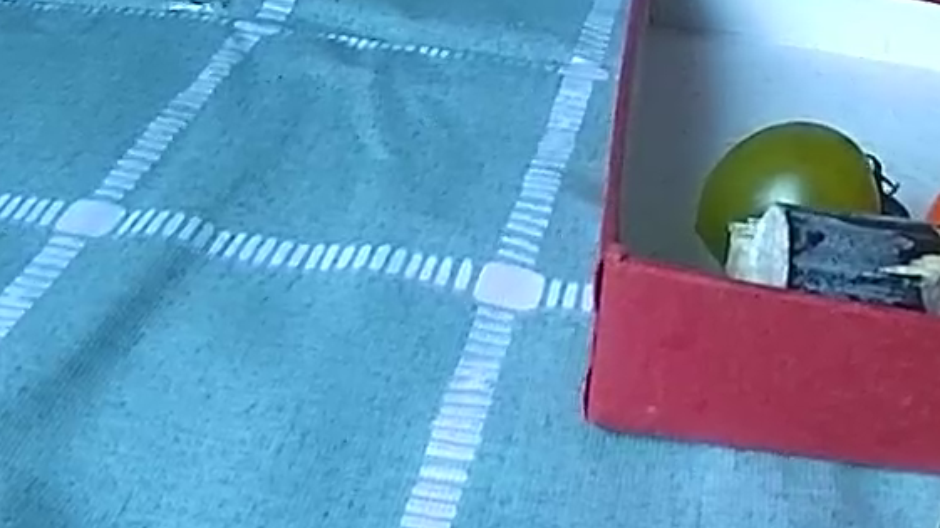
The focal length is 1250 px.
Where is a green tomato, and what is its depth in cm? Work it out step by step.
Location: (793, 163)
Edges: (698, 208), (864, 155)
Size in pixels = √((864 − 698)² + (208 − 155)²) = 174 px
Physical size ≈ 3.3 cm
Depth = focal length × physical size / size in pixels = 1250 × 3.3 / 174 = 23.7 cm
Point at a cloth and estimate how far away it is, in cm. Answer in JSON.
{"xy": [123, 223], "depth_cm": 24.8}
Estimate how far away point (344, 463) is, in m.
0.197
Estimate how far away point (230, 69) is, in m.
0.308
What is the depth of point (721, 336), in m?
0.191
